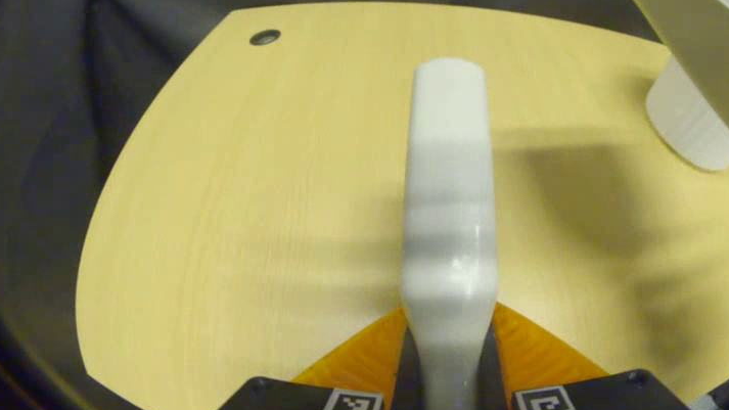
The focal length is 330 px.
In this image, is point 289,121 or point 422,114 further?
point 289,121

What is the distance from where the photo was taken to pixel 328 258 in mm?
240

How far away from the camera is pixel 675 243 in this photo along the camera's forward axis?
20.0cm

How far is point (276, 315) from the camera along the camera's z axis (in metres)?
0.221

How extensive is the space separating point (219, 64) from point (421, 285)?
43.0 cm

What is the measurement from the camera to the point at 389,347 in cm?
11.5

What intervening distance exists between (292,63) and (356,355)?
0.371 metres

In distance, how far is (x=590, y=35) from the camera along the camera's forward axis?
379 millimetres

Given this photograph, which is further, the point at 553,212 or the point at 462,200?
the point at 553,212

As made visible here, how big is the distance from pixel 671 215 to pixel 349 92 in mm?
367

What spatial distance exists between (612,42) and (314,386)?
0.633m

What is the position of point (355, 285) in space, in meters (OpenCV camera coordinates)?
(-0.009, 0.065, 0.228)

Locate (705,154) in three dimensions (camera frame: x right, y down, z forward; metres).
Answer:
(0.370, -0.046, 0.208)

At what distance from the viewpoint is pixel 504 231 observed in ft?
0.770

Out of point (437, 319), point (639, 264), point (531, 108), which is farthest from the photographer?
point (531, 108)

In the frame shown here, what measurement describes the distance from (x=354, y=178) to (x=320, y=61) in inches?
7.77

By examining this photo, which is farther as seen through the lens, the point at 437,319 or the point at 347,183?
the point at 347,183

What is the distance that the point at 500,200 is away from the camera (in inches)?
9.80

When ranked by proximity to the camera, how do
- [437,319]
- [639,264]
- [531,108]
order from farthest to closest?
[531,108] > [639,264] > [437,319]

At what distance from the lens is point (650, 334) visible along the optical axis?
0.549 feet

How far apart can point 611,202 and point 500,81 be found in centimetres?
19.9

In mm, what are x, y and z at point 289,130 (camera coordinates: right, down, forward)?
(-75, -79, 307)

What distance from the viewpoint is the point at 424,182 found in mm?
116
